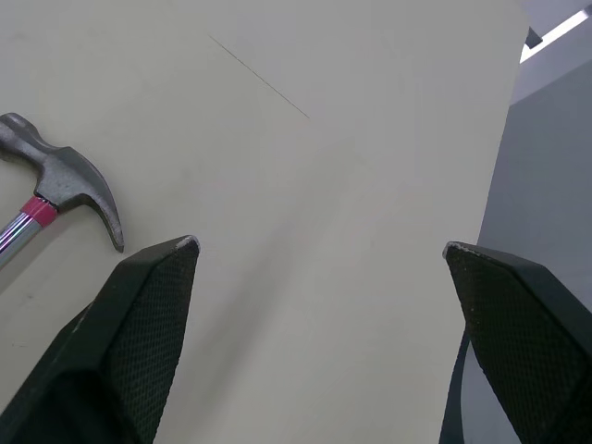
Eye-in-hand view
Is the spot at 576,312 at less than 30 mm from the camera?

No

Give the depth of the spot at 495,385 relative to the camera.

Roughly 7.9 cm.

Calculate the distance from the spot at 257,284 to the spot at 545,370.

15.0 cm or so.

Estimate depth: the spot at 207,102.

Roughly 21.9 cm from the viewpoint.

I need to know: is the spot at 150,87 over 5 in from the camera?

Yes

